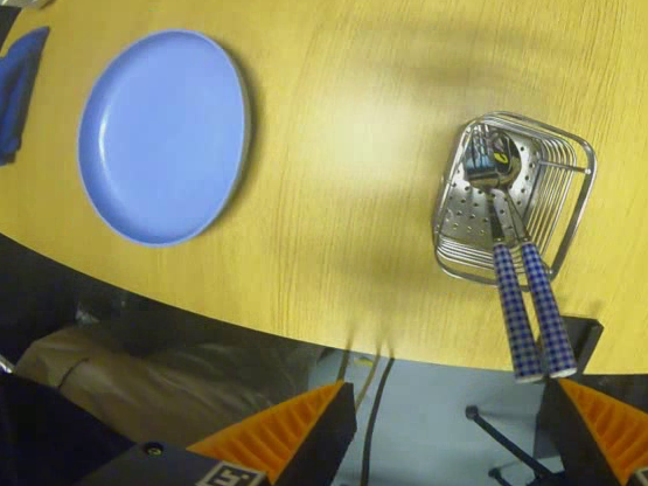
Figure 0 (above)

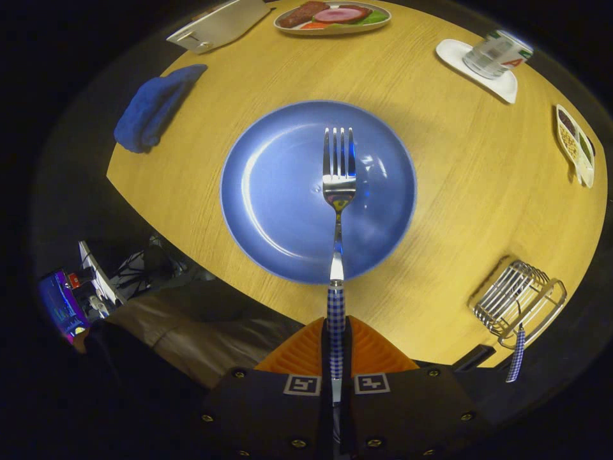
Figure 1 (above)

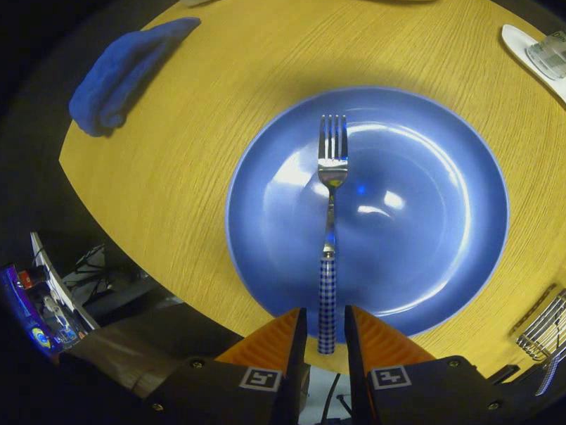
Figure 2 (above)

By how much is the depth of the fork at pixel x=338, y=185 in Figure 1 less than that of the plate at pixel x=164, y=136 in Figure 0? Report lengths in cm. 16.7 cm.
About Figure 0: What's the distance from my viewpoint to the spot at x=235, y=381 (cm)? Approximately 45.9 cm.
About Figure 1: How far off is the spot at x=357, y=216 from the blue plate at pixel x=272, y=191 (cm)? Approximately 9.7 cm.
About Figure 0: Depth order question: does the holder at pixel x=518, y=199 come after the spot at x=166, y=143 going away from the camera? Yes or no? No.
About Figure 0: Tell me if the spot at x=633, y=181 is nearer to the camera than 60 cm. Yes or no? Yes.
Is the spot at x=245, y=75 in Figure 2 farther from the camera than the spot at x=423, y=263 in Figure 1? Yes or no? No.
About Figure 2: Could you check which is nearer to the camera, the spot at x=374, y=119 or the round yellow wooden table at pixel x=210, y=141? The spot at x=374, y=119.
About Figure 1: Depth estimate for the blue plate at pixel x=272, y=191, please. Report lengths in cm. Approximately 22.6 cm.
